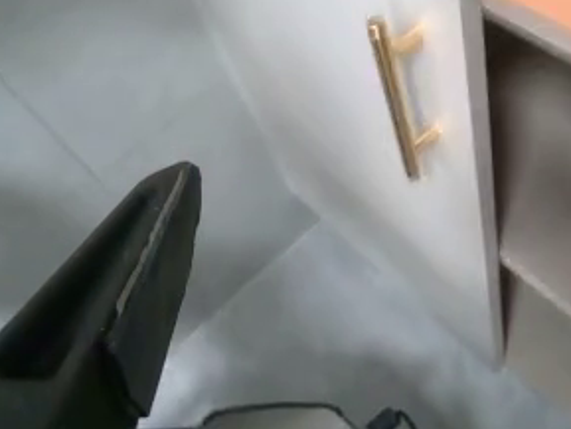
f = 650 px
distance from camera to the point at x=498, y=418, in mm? Around 902 mm.
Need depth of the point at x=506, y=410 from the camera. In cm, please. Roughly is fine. Estimated at 90 cm.
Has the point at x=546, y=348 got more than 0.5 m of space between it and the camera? Yep.
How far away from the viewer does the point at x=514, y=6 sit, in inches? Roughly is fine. Maybe 11 in.
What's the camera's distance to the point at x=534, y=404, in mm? Somewhere near 894 mm.
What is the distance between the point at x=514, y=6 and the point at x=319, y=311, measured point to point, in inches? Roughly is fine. They're about 34 in apart.
